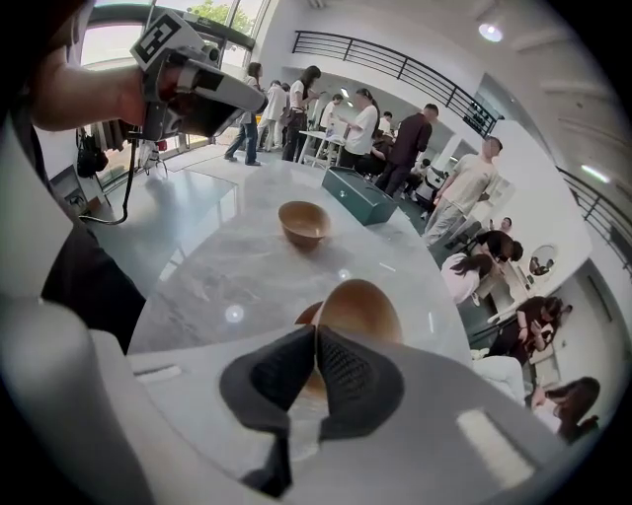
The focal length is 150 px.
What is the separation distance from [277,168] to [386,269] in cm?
56.1

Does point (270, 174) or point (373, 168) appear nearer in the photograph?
point (270, 174)

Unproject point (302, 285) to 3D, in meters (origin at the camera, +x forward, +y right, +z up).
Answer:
(0.252, -0.024, -0.059)

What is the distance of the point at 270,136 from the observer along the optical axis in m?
2.821

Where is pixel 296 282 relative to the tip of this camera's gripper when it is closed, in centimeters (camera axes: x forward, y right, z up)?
(14.6, -2.7, -0.1)

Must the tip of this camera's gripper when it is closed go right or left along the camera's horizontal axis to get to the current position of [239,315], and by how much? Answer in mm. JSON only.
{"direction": "left", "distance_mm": 103}

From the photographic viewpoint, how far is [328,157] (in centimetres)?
186.0

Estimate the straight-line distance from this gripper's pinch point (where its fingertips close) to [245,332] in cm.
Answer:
12.8

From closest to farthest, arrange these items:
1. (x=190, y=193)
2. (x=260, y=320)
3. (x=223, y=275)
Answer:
(x=260, y=320), (x=223, y=275), (x=190, y=193)

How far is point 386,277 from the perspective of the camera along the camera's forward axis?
1.065ft

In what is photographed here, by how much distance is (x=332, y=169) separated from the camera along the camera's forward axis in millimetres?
507

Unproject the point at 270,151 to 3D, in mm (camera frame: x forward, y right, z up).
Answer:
(3069, -1108, 2388)

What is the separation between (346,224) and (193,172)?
8.759 feet

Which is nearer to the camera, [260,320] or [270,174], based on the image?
[260,320]

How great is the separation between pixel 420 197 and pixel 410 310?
4.214 meters

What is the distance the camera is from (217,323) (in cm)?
17.1

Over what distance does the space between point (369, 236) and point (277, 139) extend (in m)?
3.852

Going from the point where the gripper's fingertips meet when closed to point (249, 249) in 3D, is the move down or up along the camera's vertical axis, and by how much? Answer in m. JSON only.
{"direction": "up", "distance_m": 0.057}

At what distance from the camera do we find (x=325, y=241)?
343 millimetres

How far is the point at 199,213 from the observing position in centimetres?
127.7

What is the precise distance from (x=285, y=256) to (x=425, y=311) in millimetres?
341

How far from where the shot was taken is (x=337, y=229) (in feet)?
1.271

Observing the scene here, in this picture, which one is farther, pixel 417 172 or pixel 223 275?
pixel 417 172

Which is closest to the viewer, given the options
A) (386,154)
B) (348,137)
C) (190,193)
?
(190,193)

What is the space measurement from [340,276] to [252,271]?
164 millimetres

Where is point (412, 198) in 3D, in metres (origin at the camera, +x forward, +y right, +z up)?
(3.312, 2.454, 1.351)

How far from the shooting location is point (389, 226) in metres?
0.496
